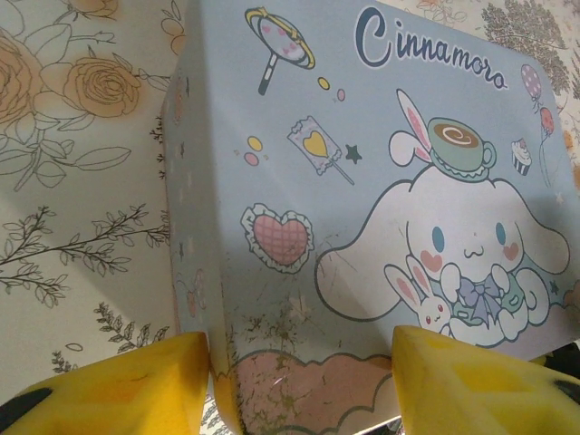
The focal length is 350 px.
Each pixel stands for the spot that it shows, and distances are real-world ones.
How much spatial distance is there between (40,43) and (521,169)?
199 mm

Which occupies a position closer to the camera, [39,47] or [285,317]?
[285,317]

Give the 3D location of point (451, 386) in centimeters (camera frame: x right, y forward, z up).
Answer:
(2.8, 6.2, -3.0)

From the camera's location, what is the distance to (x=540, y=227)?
0.479 ft

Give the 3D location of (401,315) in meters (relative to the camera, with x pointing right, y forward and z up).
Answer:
(0.032, 0.105, -0.029)

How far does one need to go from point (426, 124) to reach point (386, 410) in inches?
3.66

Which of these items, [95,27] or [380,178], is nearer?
[380,178]

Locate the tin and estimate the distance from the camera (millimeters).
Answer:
(362, 181), 108 millimeters

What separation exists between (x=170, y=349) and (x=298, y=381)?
0.03 metres

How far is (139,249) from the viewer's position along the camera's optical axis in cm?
13.8

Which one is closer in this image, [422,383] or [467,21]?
[422,383]

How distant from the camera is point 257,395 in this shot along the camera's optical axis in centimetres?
8.2

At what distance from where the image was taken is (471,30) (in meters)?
0.29

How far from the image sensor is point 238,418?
3.11 inches

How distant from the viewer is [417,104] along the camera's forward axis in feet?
0.41

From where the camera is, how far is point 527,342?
12.8 centimetres

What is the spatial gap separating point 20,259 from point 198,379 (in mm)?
83

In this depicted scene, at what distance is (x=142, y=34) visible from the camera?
6.12 inches
